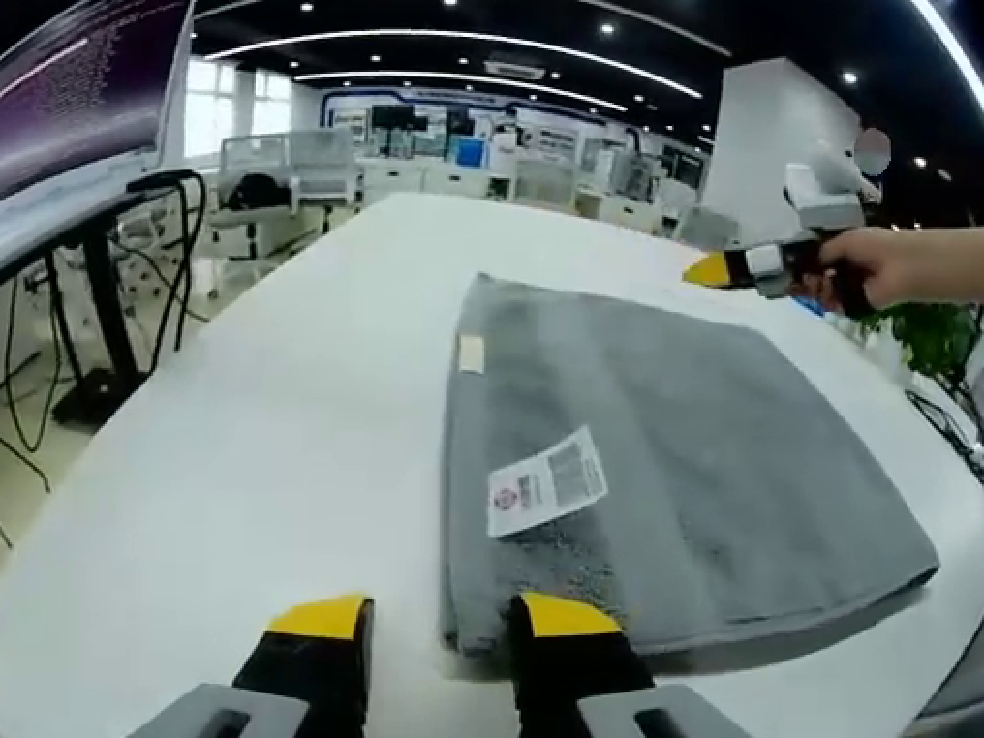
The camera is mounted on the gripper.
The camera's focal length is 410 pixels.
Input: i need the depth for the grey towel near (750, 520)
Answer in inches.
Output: 6.6
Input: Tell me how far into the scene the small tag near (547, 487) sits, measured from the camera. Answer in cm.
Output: 15.3
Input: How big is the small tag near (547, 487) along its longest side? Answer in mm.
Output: 48
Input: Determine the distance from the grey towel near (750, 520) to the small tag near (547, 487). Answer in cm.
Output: 12.0
